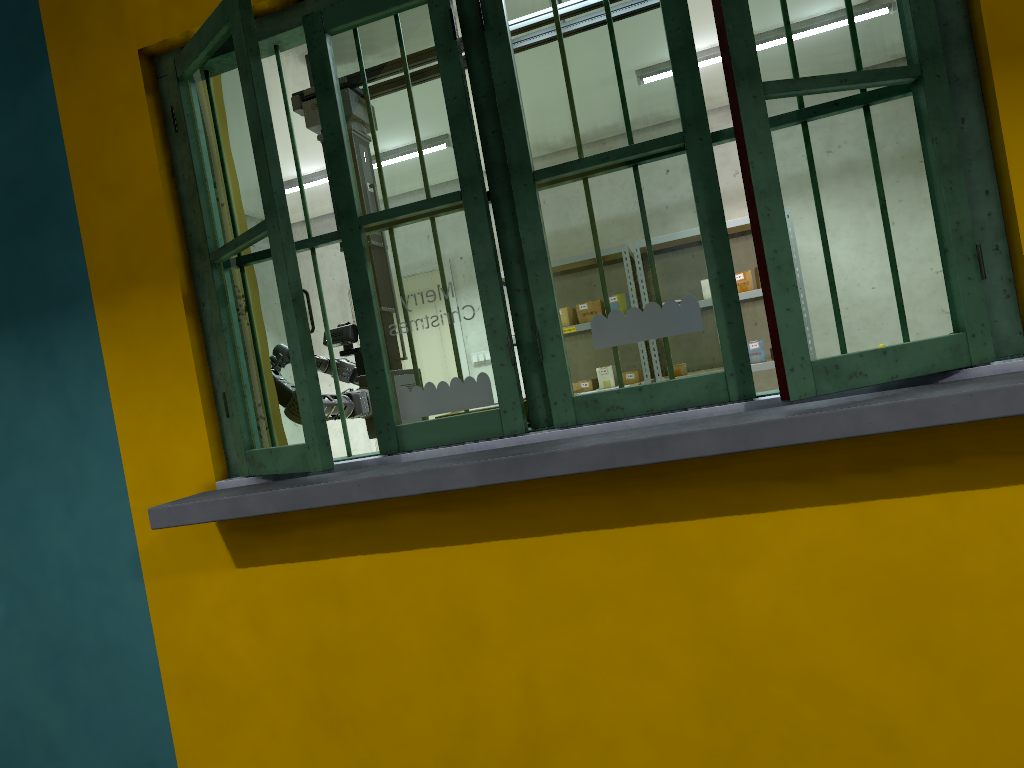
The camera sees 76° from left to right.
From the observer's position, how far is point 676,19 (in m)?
1.418

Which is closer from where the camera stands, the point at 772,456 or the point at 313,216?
the point at 772,456

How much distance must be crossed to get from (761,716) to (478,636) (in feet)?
2.154

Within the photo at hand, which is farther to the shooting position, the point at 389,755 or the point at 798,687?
the point at 389,755

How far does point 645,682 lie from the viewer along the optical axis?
1.500m

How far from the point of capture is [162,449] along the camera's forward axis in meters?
1.827

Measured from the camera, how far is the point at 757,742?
144.1 cm

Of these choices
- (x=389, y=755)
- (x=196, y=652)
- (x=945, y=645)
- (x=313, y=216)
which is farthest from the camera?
(x=313, y=216)

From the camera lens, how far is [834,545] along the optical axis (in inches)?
54.20

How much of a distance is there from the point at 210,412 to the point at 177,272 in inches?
15.29

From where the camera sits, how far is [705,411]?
1429 mm

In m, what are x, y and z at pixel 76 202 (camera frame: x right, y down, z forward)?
(-1.229, -0.512, 1.860)

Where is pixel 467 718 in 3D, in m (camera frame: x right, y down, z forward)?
(-0.110, 0.824, 1.623)

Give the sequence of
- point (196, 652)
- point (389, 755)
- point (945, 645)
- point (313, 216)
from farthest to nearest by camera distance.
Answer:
point (313, 216)
point (196, 652)
point (389, 755)
point (945, 645)

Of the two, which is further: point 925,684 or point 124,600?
point 124,600

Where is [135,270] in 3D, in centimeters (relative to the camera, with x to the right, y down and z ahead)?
(-103.9, -31.3, 181.8)

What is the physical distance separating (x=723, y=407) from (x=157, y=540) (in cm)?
156.1

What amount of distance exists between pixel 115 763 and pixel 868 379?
226.2 cm

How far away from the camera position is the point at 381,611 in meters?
1.671

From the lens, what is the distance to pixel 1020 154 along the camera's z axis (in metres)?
1.251

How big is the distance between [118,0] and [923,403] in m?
2.173

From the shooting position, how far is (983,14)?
4.116 ft

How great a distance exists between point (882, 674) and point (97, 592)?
2.050 metres
